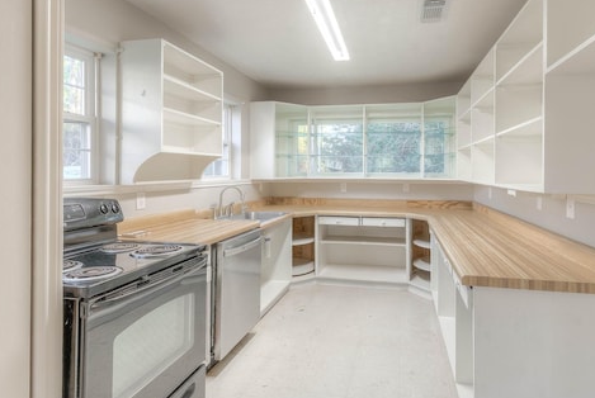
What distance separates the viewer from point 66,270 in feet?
4.99

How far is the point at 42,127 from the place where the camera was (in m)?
1.12

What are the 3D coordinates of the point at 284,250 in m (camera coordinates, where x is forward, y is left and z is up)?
(3.92, 0.12, -0.58)

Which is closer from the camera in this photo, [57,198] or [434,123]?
[57,198]

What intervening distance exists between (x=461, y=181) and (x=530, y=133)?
180cm

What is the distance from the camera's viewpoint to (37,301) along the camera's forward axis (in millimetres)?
1169

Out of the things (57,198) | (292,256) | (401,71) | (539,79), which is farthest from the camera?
(292,256)

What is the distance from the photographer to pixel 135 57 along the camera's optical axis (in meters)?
2.30

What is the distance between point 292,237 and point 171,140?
1914 mm

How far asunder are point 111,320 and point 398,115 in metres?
3.76

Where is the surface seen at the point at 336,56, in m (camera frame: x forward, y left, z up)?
(2.98, -0.37, 1.32)

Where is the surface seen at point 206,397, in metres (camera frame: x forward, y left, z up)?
(2.14, 0.53, -1.19)

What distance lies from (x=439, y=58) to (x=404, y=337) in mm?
2657

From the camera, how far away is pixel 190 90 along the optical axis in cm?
266

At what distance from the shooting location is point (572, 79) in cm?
135

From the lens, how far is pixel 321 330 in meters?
2.93

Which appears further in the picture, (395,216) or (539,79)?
(395,216)

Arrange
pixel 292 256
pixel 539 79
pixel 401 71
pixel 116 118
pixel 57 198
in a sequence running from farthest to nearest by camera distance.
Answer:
pixel 292 256 → pixel 401 71 → pixel 116 118 → pixel 539 79 → pixel 57 198

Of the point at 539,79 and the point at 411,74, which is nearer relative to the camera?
the point at 539,79

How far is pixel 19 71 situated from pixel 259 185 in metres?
3.41

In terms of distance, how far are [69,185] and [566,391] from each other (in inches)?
112

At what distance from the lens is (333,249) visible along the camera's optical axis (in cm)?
451

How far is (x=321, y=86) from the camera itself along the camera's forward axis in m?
4.46
